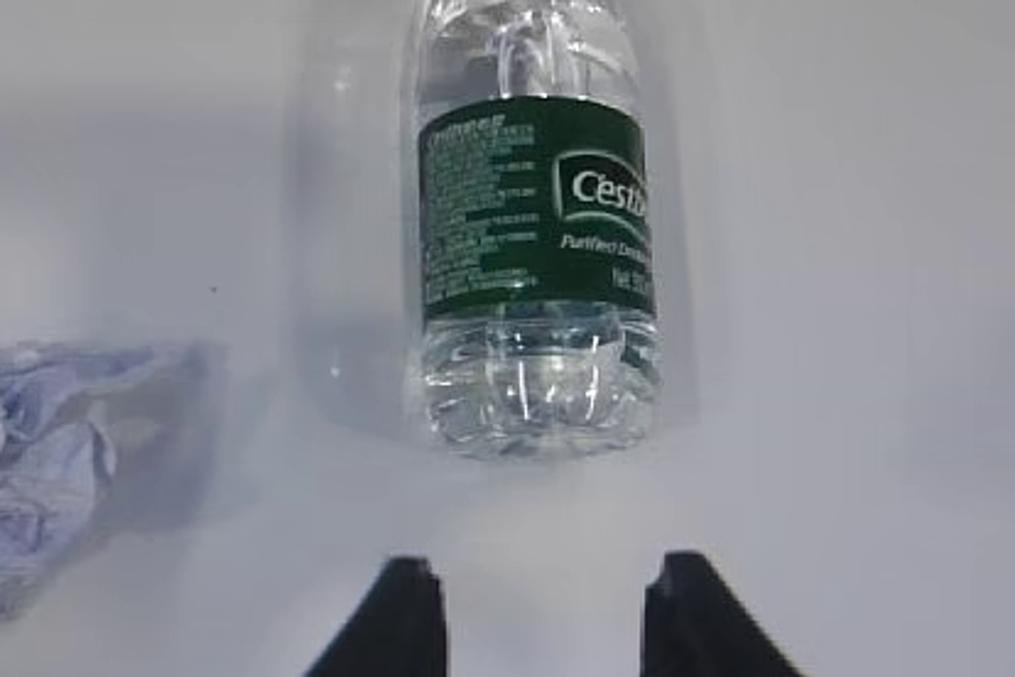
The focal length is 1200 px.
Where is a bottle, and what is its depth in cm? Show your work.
Location: (538, 293)
Endpoints: (418, 140), (641, 136)
Size in the image = √((641 − 418)² + (140 − 136)²) = 223 px
Physical size ≈ 5.8 cm
Depth = focal length × physical size ÷ size in the image = 1200 × 5.8 ÷ 223 = 31.2 cm
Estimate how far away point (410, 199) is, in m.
0.347
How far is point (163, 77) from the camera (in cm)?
34.8
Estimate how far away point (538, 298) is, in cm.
28.4
